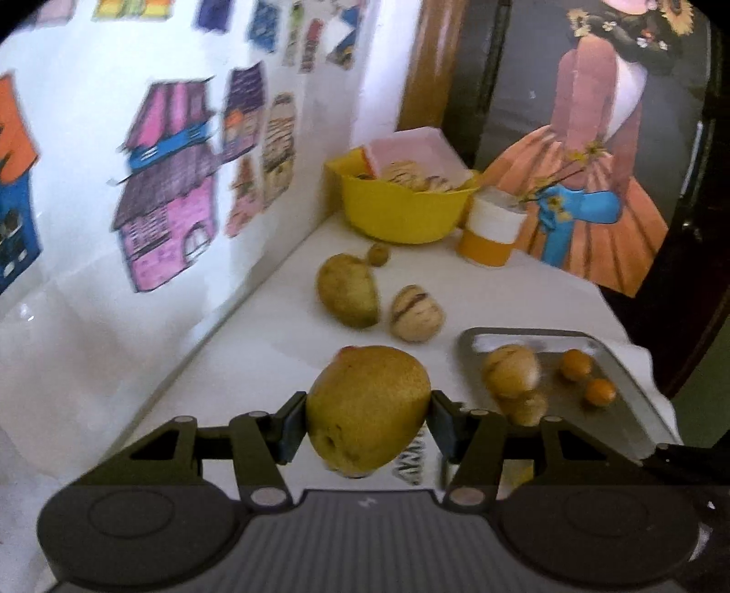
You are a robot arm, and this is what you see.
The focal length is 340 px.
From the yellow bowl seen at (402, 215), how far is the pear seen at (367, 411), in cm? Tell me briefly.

Estimated: 32.7 cm.

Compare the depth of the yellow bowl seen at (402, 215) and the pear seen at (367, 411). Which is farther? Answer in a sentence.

My answer is the yellow bowl.

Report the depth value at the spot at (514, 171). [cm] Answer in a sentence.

The camera is 68.7 cm from the spot at (514, 171).

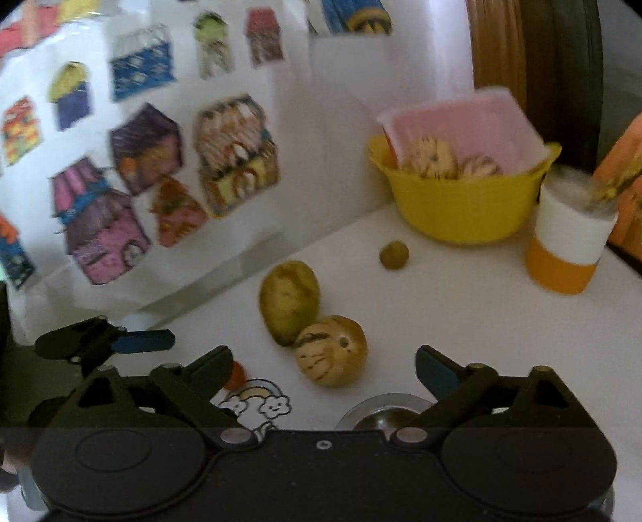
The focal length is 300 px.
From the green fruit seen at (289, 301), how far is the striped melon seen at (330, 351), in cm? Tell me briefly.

Estimated: 5.7 cm.

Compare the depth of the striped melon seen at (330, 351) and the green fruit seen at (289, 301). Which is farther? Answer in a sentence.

My answer is the green fruit.

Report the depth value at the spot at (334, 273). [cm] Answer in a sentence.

The camera is 30.7 cm from the spot at (334, 273).

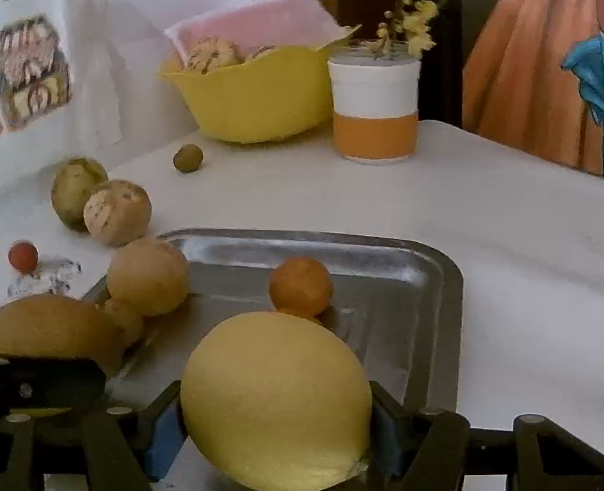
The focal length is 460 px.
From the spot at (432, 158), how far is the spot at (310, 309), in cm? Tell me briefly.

Estimated: 25.7 cm.

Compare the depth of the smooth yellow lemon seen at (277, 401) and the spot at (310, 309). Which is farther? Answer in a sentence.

My answer is the spot at (310, 309).

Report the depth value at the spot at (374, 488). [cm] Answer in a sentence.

The camera is 13.8 cm from the spot at (374, 488).

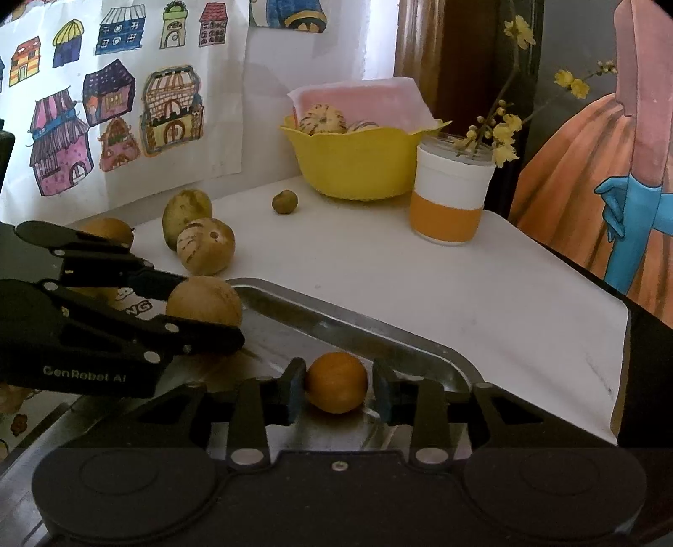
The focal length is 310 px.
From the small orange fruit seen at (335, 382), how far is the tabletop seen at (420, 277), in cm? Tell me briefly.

Estimated: 15.4 cm.

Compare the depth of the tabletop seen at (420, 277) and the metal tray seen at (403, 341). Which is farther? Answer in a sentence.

My answer is the tabletop.

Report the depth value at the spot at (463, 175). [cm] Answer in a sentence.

The camera is 26.3 cm from the spot at (463, 175).

